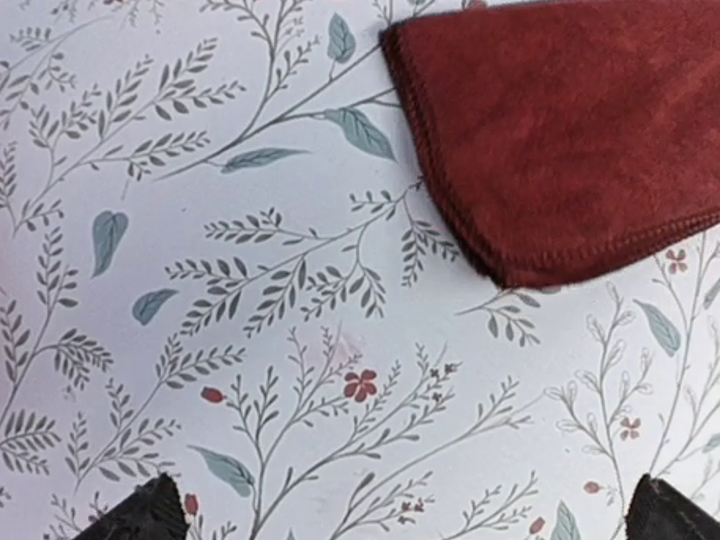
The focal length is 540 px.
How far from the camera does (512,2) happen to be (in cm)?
26.1

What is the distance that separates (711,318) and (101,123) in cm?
32.4

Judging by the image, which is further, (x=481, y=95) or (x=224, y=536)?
(x=481, y=95)

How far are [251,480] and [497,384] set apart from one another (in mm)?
114

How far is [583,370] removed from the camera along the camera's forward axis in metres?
0.23

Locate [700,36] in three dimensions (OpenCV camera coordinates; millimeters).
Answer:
(200, -137, 252)

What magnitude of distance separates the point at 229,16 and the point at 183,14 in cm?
2.6

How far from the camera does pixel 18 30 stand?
25.3cm

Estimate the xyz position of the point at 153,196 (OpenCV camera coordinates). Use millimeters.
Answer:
(-96, -33, 237)

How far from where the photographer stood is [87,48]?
25.1 centimetres

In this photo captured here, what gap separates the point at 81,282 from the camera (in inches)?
9.01

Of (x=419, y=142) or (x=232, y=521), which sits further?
(x=419, y=142)

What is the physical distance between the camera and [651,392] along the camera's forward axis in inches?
8.87

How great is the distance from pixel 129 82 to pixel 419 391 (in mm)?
206

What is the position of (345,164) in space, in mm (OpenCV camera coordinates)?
(-7, -48, 241)

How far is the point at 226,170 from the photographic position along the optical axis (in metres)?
0.24

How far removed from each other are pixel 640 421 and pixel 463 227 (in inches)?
4.93

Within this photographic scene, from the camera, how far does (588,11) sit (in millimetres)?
255

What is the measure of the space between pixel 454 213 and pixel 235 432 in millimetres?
135

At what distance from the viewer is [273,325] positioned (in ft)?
0.75
